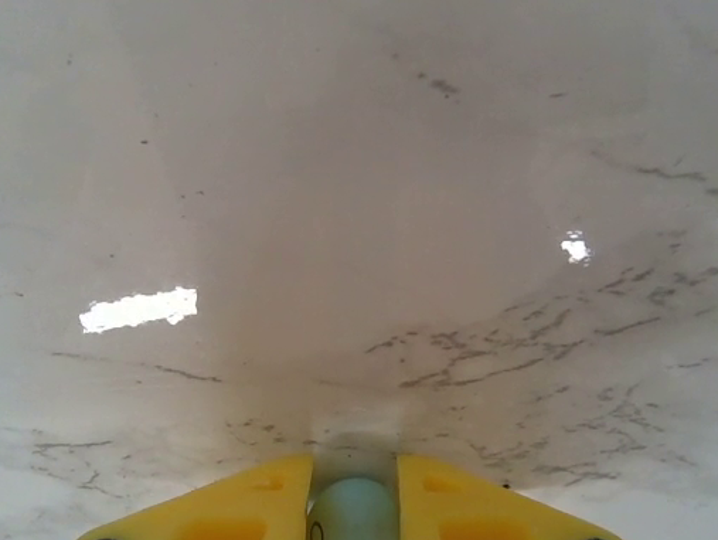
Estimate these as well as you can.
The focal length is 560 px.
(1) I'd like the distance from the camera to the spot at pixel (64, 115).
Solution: 64 millimetres.
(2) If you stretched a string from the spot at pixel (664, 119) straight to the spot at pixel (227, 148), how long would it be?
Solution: 51 millimetres.
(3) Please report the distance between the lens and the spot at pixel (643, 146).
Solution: 65 millimetres.
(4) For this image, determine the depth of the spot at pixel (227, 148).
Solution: 66 millimetres.
